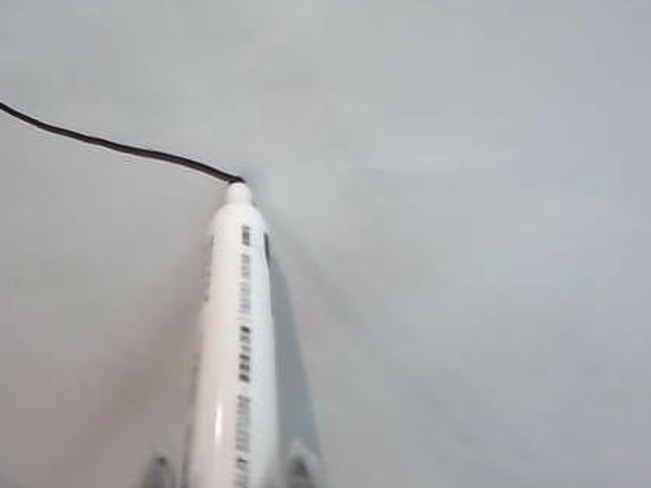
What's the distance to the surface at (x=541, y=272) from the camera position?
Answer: 16.0 cm
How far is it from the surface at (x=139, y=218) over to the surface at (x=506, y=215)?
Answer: 10.3 cm
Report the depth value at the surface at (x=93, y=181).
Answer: 20.3 cm
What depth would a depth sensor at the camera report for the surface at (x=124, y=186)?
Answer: 19.9 cm
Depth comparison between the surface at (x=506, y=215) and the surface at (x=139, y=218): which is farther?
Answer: The surface at (x=139, y=218)
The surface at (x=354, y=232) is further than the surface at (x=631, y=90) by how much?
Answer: 3.6 cm
